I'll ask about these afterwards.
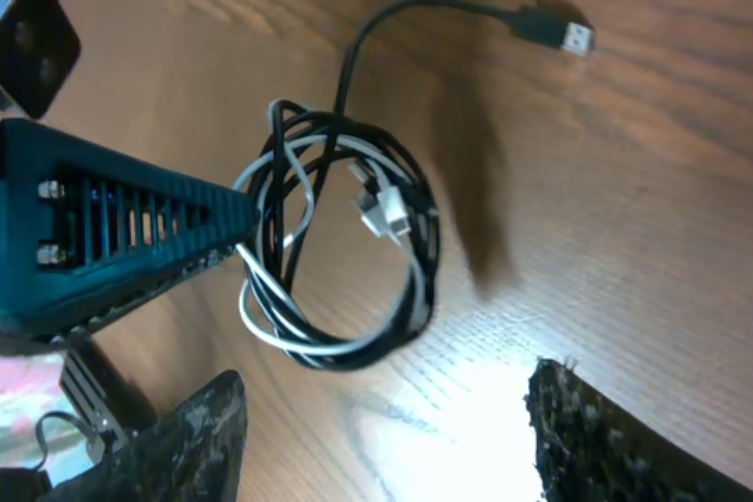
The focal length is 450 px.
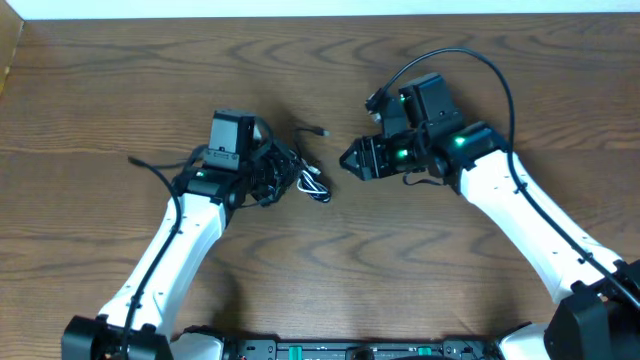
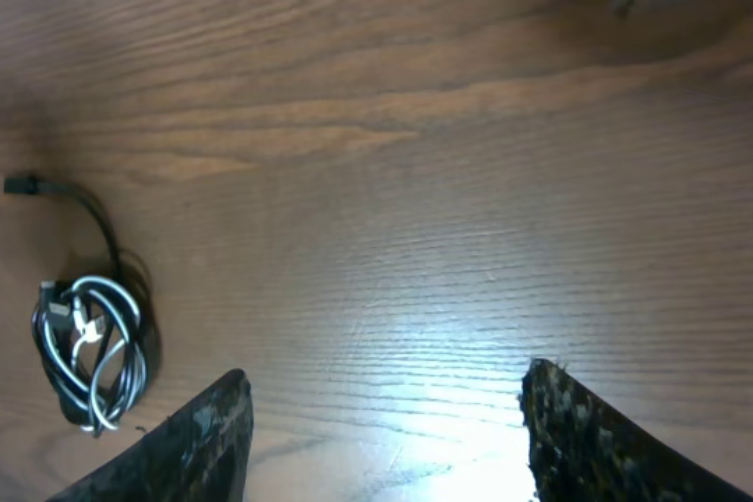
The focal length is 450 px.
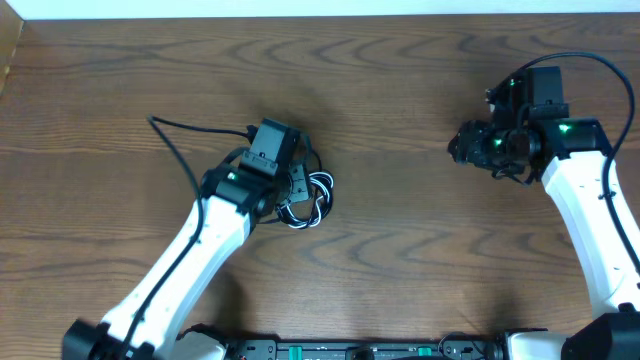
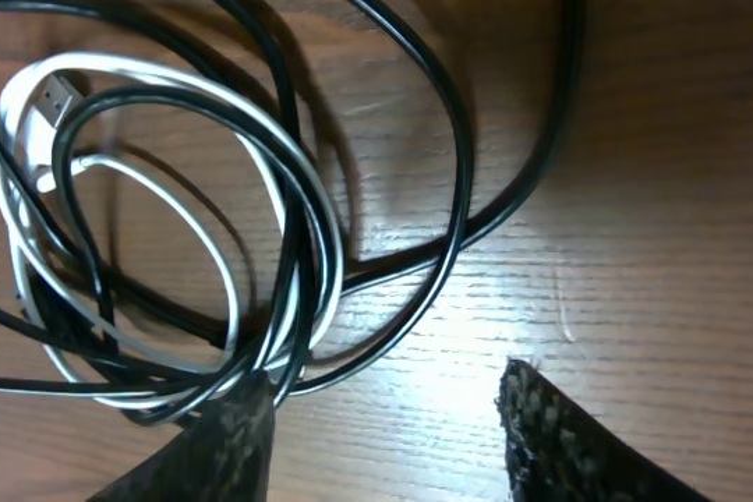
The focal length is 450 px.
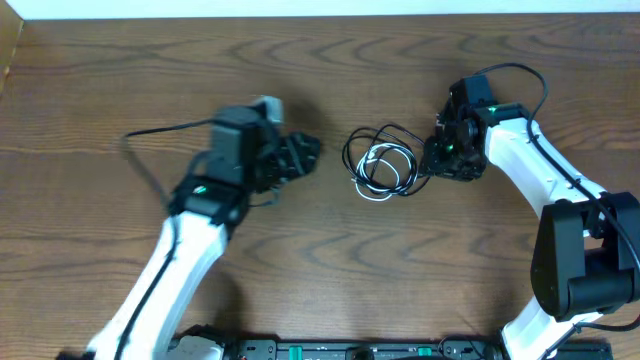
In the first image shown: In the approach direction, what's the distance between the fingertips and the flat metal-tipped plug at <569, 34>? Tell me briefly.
Something like 18.4 cm.
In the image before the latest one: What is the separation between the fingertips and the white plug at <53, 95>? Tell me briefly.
The fingertips are 13.7 cm from the white plug at <53, 95>.
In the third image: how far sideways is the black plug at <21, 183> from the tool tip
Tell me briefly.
Looks like 27.2 cm left.
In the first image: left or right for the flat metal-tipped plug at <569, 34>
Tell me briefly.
Right, that's it.
